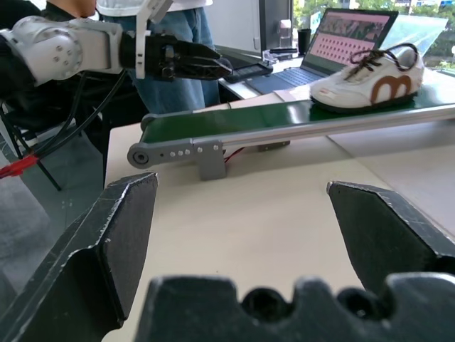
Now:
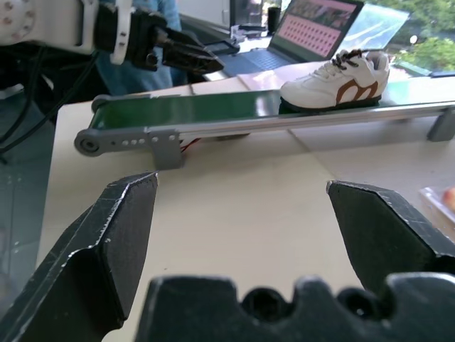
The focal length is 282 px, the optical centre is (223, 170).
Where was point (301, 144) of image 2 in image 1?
[344, 150]
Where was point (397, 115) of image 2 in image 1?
[442, 115]
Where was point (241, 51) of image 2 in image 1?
[274, 72]
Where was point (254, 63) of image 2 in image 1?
[288, 81]
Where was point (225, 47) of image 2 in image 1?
[258, 69]
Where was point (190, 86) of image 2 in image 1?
[229, 104]
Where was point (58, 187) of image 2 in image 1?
hidden
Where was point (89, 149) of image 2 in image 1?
[140, 162]
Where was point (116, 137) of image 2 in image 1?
[164, 149]
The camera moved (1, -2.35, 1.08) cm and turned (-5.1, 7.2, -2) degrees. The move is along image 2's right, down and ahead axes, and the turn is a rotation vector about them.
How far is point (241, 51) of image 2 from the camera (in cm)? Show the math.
Same point in image 1: (274, 72)
Lens distortion: small
With the camera's turn undone = (274, 72) rotated by (5.1, -7.2, 2) degrees = (243, 46)
Parallax in y = 46 − 51 = -5 px, too small to triangulate
Estimated depth ≈ 95.8 cm
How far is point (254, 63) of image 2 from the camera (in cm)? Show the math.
Same point in image 1: (288, 81)
Lens distortion: small
With the camera's turn undone = (288, 81) rotated by (5.1, -7.2, 2) degrees = (257, 57)
Parallax in y = 57 − 63 = -6 px, too small to triangulate
Estimated depth ≈ 86.3 cm
